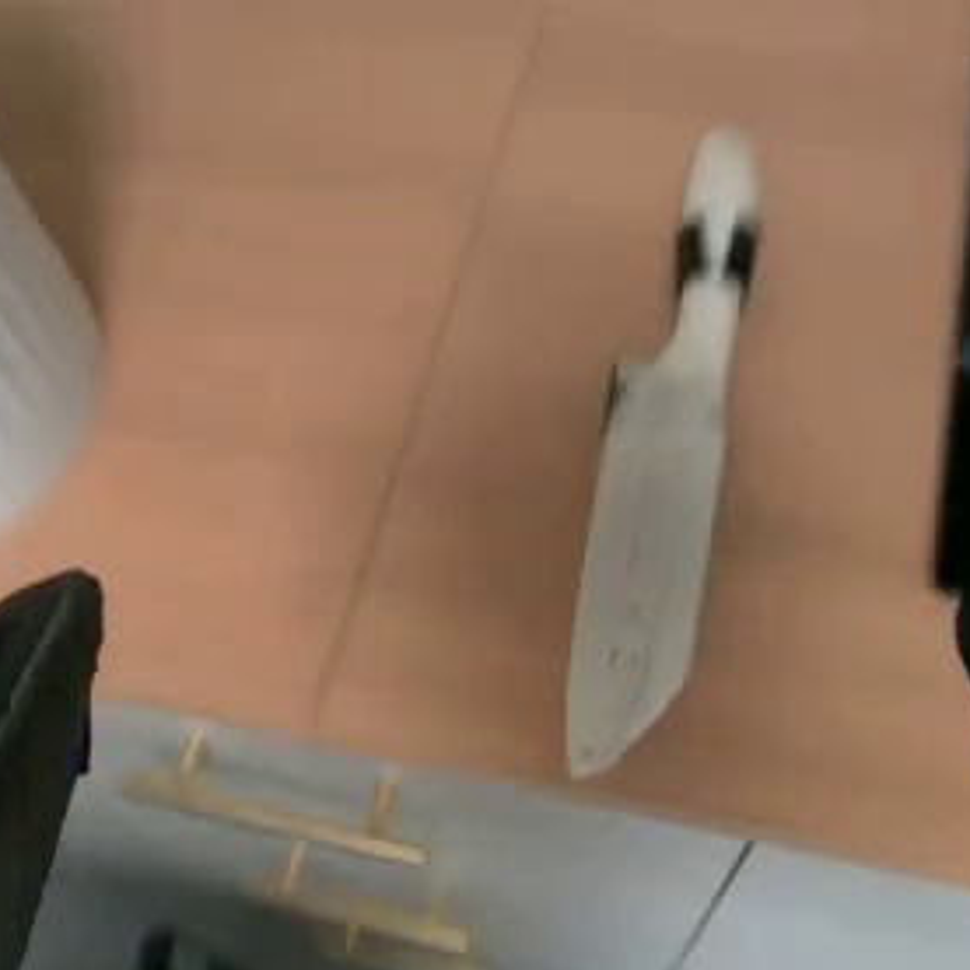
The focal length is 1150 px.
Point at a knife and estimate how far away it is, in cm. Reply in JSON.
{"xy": [642, 590], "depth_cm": 38.9}
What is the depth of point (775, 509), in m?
0.405
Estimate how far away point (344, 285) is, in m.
0.459
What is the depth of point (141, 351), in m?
0.454
